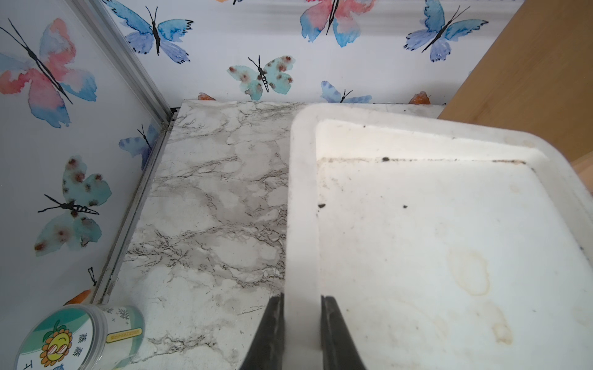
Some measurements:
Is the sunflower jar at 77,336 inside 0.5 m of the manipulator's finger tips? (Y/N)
Y
